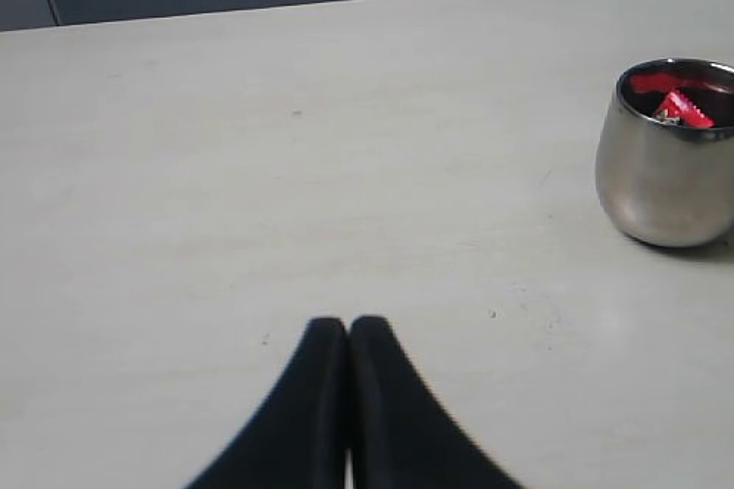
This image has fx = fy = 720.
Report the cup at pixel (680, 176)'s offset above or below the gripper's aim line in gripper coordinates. You'd move 0.051 m down.
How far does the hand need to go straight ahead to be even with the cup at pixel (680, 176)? I'd say 0.231 m.
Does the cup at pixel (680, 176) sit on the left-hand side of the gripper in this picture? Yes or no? no
